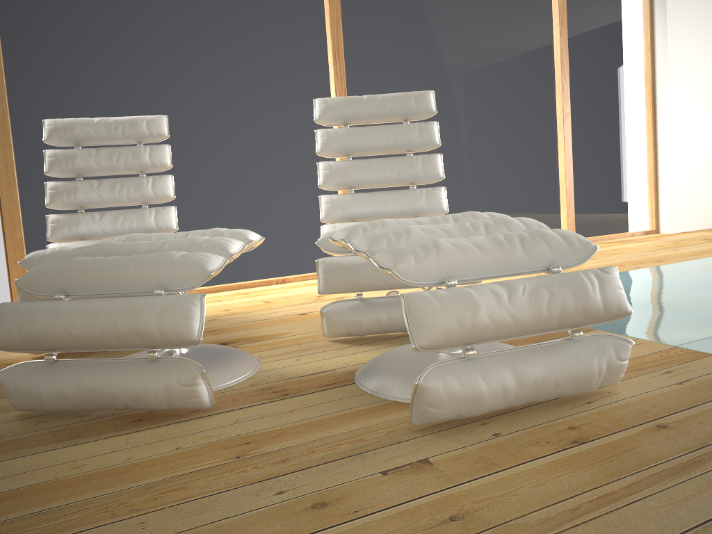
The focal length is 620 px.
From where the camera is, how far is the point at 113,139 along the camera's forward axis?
296cm

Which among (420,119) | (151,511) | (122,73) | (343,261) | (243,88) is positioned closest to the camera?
(151,511)

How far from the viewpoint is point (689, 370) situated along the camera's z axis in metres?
1.60

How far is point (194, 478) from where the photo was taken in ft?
3.85

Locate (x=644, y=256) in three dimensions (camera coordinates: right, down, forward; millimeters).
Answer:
(1780, 52, 3798)

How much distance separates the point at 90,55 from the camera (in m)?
3.25

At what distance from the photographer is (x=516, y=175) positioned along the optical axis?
14.9 feet

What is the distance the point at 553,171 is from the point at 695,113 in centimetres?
150

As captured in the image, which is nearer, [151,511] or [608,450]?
[151,511]

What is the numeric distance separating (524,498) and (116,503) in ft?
2.32

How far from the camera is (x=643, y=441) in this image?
3.92 feet

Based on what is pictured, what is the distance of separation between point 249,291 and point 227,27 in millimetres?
1528

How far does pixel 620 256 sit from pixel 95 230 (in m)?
3.05

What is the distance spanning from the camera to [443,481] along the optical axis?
3.57 ft

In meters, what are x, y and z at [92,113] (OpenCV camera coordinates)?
(-1.40, -0.72, 3.27)

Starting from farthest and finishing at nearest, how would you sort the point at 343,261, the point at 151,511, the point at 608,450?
1. the point at 343,261
2. the point at 608,450
3. the point at 151,511

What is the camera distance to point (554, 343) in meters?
1.41

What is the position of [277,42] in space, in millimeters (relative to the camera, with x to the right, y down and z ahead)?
(-468, -1236, 3690)

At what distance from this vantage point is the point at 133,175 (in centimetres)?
337

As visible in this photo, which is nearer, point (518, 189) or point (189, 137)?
point (189, 137)

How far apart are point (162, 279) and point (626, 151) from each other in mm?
4439

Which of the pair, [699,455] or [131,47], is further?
[131,47]

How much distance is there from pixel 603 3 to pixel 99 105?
3817 millimetres
